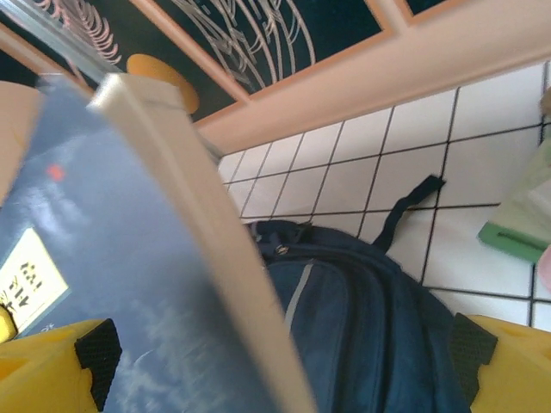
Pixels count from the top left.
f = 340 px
distance camera to the spot at <49, 175> = 5 inches.
depth order the spot at <35, 170> vs the spot at <440, 162> - farther = The spot at <440, 162>.
range to the spot at <269, 394> = 4 inches.
the spot at <176, 200> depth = 4 inches.
distance between the spot at <176, 200> and the spot at <35, 170> = 2 inches.
depth to the spot at <174, 200> = 4 inches.
